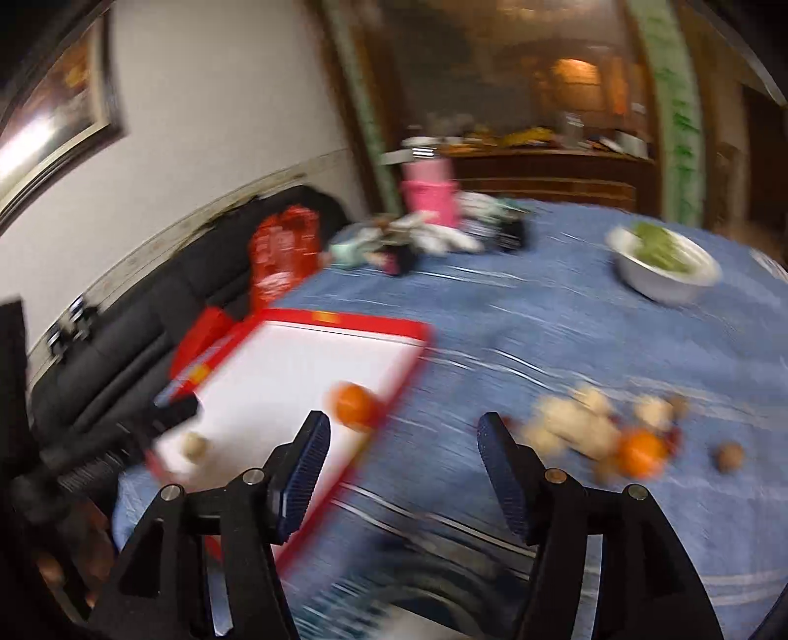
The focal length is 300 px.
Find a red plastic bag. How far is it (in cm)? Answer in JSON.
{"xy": [285, 245], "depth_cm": 90.0}
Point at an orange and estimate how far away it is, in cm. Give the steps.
Location: (354, 403)
Edges: (346, 425), (360, 385)
Size in the image = √((360 − 346)² + (425 − 385)²) = 42 px
Physical size ≈ 3.2 cm
Distance = focal length × physical size / size in the image = 300 × 3.2 / 42 = 22.9 cm
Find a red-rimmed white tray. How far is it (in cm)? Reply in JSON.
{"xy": [280, 363], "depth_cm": 33.0}
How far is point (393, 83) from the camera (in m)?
1.169
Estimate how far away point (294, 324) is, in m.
0.384
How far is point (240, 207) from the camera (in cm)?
120.6
